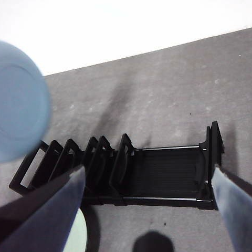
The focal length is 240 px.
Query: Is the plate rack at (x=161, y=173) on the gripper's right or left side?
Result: Right.
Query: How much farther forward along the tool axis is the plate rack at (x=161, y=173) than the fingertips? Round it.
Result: Around 27 centimeters.
